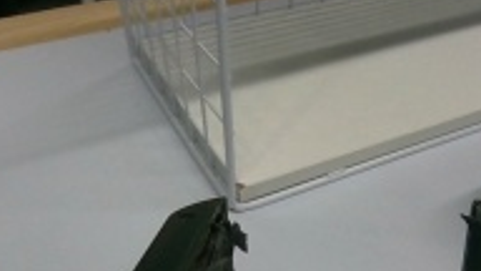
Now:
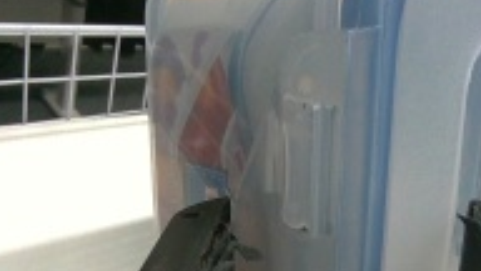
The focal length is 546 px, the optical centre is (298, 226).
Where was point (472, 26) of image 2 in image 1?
out of view
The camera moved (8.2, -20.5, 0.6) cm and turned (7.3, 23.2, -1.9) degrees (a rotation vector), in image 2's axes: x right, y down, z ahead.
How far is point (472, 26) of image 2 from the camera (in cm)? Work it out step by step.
Same point in image 1: out of view, so can't triangulate
Estimated depth ~ 10.2 cm
